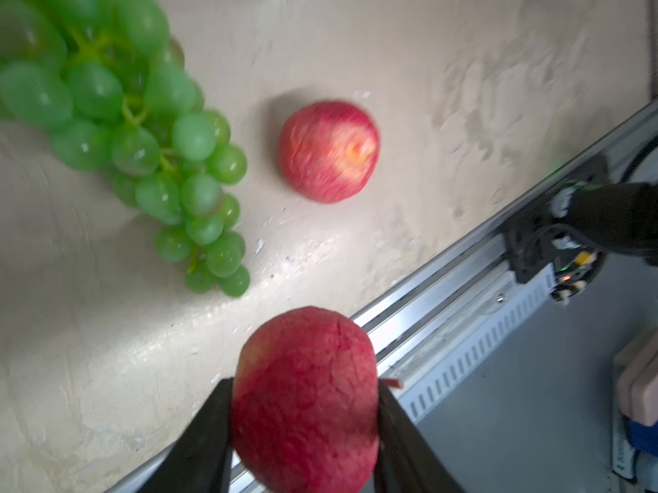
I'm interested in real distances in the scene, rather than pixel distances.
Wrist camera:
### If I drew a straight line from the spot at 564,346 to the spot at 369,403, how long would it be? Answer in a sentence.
The distance of the spot at 564,346 from the spot at 369,403 is about 0.431 meters.

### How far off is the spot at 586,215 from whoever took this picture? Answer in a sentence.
From where the picture was taken, the spot at 586,215 is about 0.294 meters away.

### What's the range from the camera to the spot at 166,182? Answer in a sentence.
Relative to the camera, the spot at 166,182 sits at a depth of 0.112 meters.

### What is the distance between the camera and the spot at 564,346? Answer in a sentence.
The camera is separated from the spot at 564,346 by 0.391 meters.

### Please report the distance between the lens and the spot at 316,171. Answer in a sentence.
Measured from the camera, the spot at 316,171 is 0.148 meters away.

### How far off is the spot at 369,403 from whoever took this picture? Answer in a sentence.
The estimated depth of the spot at 369,403 from the camera is 0.080 meters.

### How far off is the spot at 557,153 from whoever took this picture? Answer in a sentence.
The depth of the spot at 557,153 is 0.335 meters.

